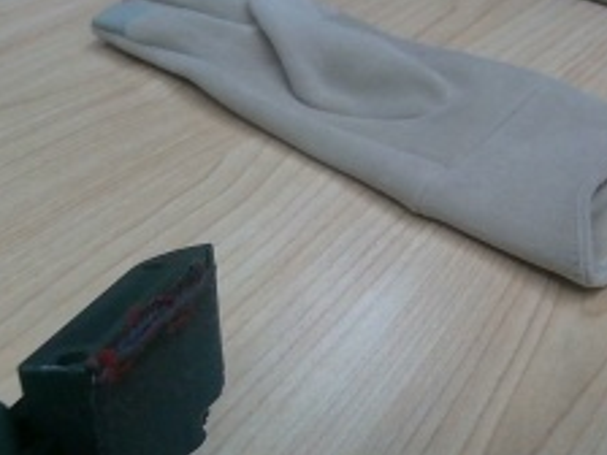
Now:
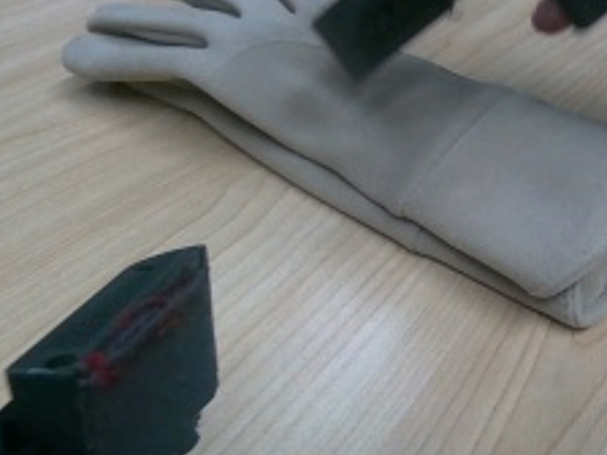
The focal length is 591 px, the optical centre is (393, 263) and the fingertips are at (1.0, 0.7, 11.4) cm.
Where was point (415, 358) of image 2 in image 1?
[418, 327]
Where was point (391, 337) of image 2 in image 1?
[393, 305]
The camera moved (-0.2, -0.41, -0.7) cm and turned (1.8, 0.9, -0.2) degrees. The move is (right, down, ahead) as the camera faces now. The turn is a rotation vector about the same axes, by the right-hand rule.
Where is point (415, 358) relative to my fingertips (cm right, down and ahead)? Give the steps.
In image 1: (418, 327)
Lens distortion: small
With the camera's turn undone = (418, 327) rotated by (-1.8, -0.9, 0.2) degrees = (409, 346)
Shift in y = 346 - 358 = -12 px
Pixels from centre = 346 - 263 = 83 px
Depth = (focal length * move down - pixels from centre * move ahead) / shift = (591 * (-0.41) - 83 * (-0.7)) / (-12) = (-242.31 - (-58.1)) / (-12) = -184.21 / (-12) = 15.4 cm
Right of the camera = (x - centre x) * depth / focal length = (415 - 393) * 15.4 / 591 = 0.6 cm
Down from the camera = (y - centre y) * depth / focal length = (358 - 263) * 15.4 / 591 = 2.5 cm
From the fingertips = (right, down, depth) - fingertips = (0.6, 2.5, 15.4) - (1.0, 0.7, 11.4) = (-0.4, 1.8, 4.0) cm
Would the fingertips close on that exact spot? no
